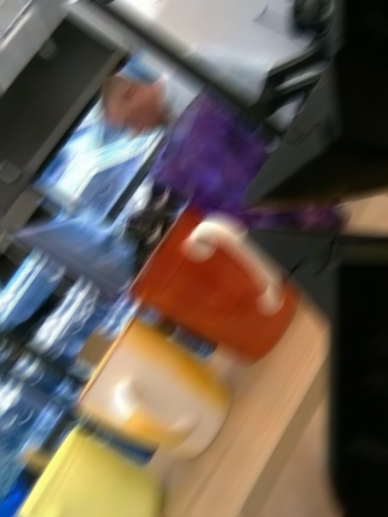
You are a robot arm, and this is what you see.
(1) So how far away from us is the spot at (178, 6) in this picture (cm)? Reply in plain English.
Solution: The spot at (178, 6) sits about 331 centimeters away.
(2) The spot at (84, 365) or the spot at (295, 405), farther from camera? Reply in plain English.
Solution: My answer is the spot at (84, 365).
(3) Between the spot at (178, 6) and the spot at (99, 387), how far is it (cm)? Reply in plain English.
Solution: About 397 centimeters, straight-line.
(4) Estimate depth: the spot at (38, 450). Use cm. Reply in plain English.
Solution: Somewhere near 174 centimeters.
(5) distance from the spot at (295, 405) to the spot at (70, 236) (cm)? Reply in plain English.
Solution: 116 centimeters or so.
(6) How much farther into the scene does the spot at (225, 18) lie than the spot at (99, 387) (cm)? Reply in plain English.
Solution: Around 310 centimeters deeper.
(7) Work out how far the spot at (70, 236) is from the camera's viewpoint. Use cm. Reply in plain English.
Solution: It's about 124 centimeters away.
